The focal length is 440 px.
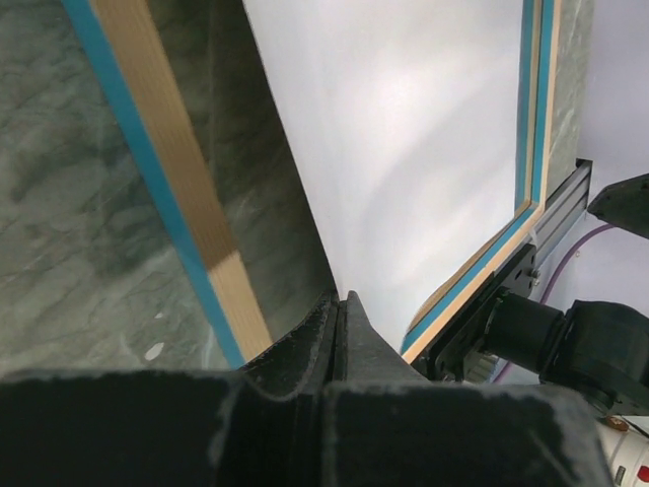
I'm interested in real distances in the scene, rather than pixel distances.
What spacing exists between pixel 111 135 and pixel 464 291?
0.274 meters

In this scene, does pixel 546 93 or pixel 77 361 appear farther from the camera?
pixel 546 93

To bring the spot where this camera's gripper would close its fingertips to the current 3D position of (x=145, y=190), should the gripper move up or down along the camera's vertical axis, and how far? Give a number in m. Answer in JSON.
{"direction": "up", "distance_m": 0.038}

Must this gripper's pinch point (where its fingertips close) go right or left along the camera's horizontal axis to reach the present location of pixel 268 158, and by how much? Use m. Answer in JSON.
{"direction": "left", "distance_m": 0.031}

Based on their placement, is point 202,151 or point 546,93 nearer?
point 202,151

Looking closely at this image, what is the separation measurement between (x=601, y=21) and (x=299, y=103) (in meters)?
0.459

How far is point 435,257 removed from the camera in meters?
0.321

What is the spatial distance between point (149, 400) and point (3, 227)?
13.3 centimetres

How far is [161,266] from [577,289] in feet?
2.198

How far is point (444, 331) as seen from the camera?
36.2 centimetres

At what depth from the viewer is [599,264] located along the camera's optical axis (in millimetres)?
612

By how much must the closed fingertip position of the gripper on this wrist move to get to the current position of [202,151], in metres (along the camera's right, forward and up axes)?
(-0.053, 0.025, 0.054)

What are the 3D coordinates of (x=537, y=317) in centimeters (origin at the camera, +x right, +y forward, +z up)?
(19.1, 37.5, -6.6)

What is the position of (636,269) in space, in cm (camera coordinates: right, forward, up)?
(43.8, 57.6, -3.6)

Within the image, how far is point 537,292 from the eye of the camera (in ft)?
1.740

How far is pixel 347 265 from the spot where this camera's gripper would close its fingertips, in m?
0.098

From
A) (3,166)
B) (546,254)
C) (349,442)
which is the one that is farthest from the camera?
(546,254)

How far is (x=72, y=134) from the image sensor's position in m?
0.143

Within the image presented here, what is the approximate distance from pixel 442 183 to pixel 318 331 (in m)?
0.227

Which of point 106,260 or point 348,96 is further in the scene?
point 348,96

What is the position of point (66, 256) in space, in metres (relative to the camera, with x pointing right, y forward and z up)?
(-0.085, 0.151, -0.004)

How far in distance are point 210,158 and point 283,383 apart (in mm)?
124

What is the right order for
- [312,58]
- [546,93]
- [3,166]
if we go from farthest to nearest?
[546,93]
[312,58]
[3,166]

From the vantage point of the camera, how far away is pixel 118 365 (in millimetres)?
174

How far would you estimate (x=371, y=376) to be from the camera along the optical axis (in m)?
0.077

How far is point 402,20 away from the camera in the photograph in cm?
23.4

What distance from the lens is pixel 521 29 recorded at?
32.9cm
